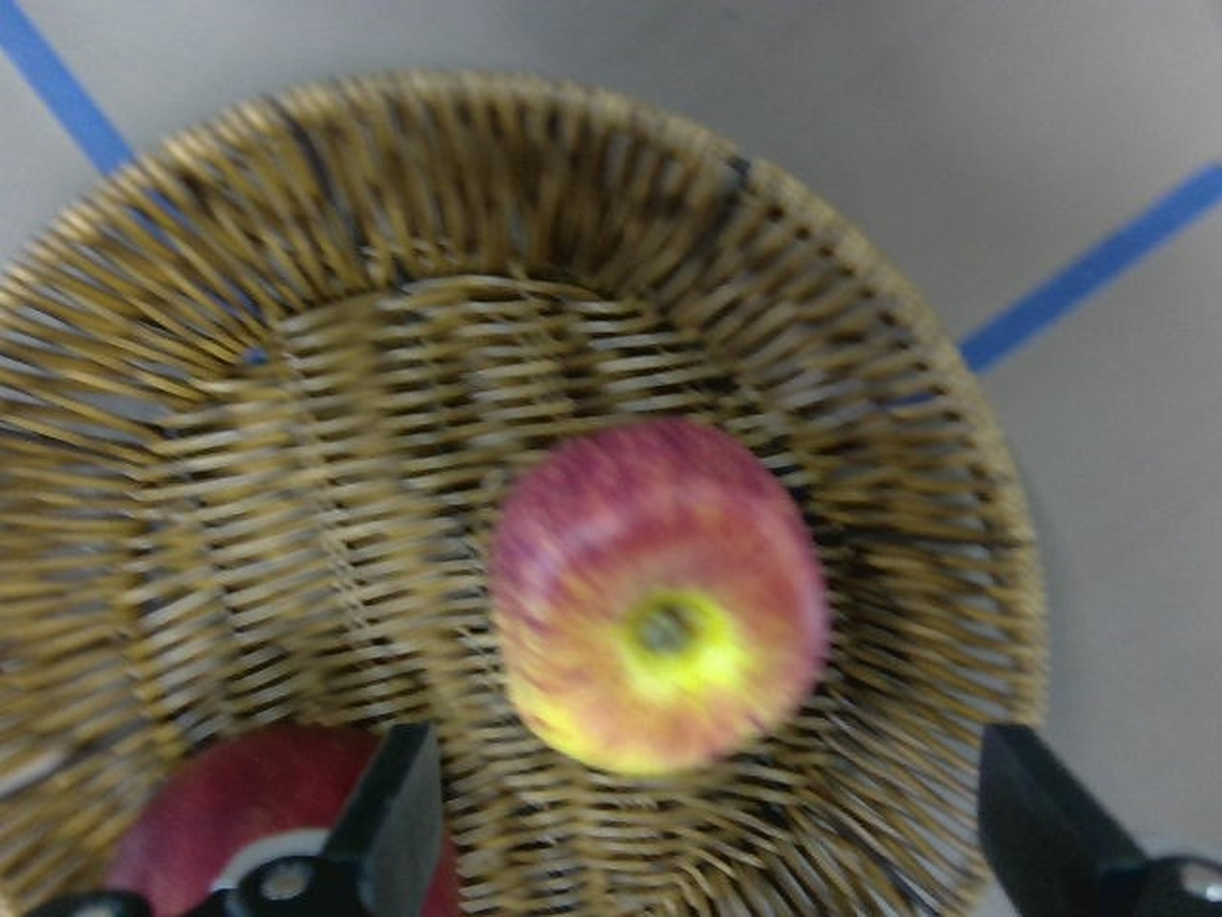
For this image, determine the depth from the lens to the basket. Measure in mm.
214 mm from the camera.
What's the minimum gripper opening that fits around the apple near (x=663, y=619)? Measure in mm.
Best guess: 62 mm.
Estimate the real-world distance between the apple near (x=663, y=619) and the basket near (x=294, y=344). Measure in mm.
They're about 116 mm apart.
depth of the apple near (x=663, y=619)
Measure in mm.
I'd say 162 mm.
